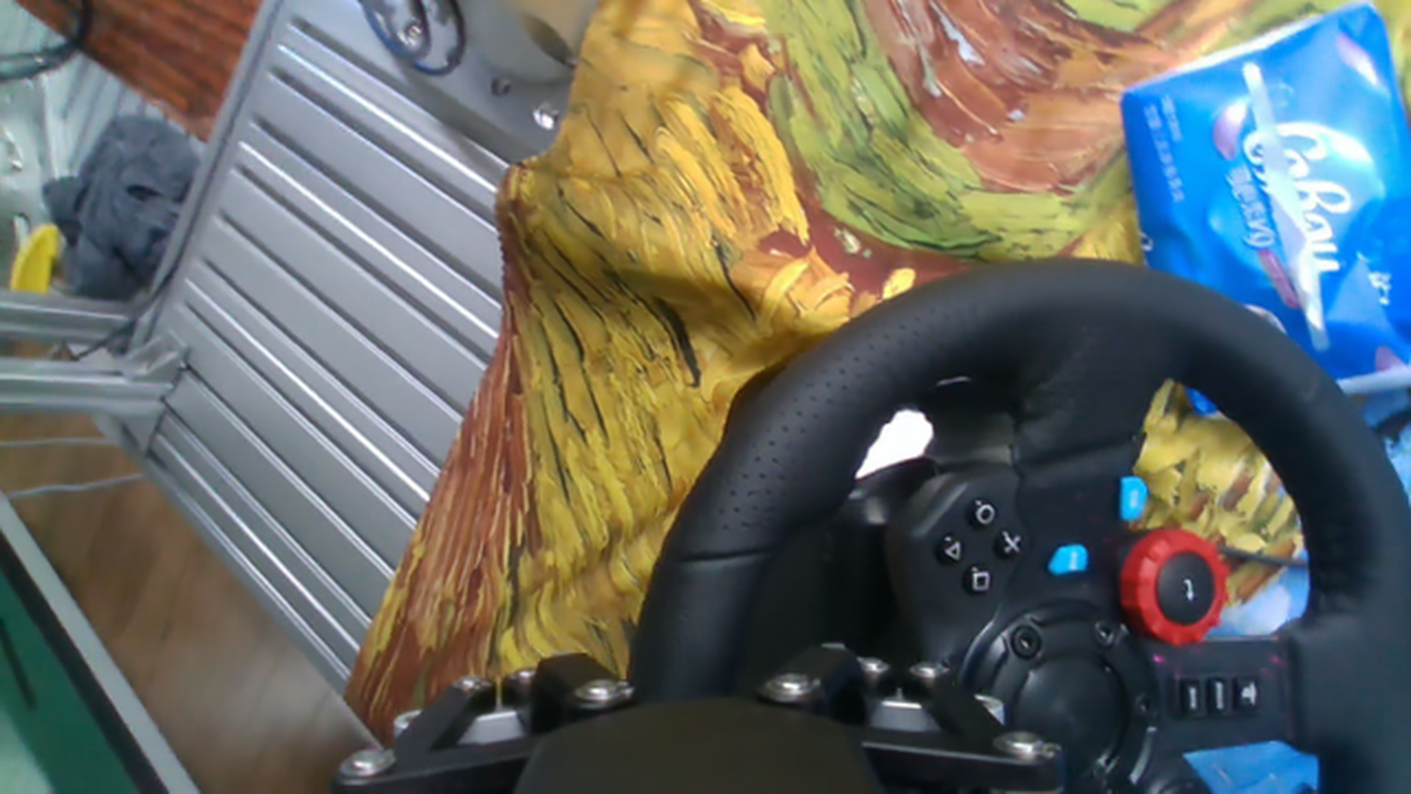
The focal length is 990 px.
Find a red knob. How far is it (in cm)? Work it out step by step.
Position in the image: (1173, 570)
Edge pixels: (1173, 530), (1173, 642)
Size in the image = 642 - 530 = 112 px
Actual size ≈ 3.6 cm
Distance from the camera = focal length × actual size / size in the image = 990 × 3.6 / 112 = 31.8 cm
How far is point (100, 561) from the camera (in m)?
2.400
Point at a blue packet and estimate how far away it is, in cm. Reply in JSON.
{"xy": [1266, 131], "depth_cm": 39.7}
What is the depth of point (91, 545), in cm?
241.4
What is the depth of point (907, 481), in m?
0.333
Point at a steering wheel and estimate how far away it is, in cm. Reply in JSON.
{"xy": [1074, 331], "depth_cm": 30.0}
